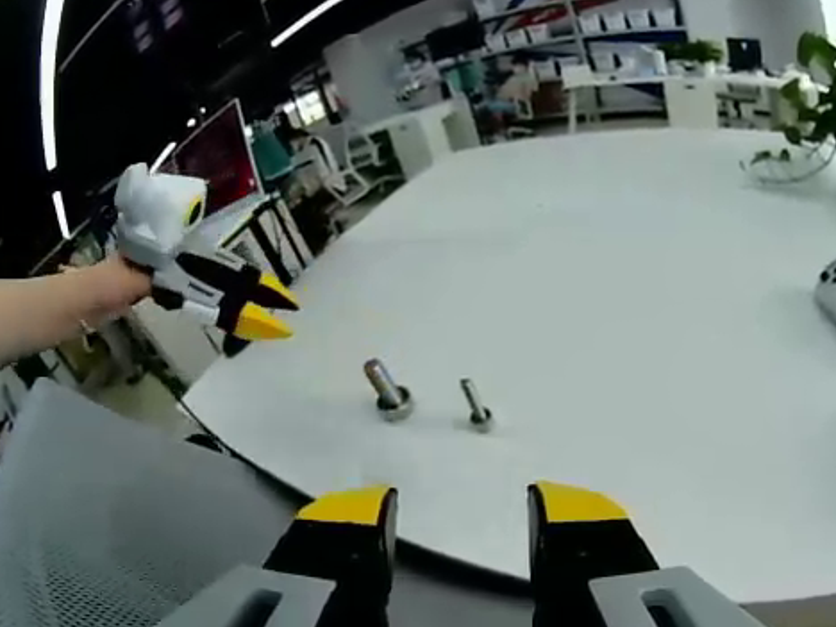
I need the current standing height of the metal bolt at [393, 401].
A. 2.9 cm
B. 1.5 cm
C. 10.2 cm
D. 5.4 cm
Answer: D
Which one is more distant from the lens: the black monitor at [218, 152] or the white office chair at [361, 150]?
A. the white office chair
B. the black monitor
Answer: A
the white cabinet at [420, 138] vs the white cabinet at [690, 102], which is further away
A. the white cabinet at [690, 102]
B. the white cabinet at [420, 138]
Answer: B
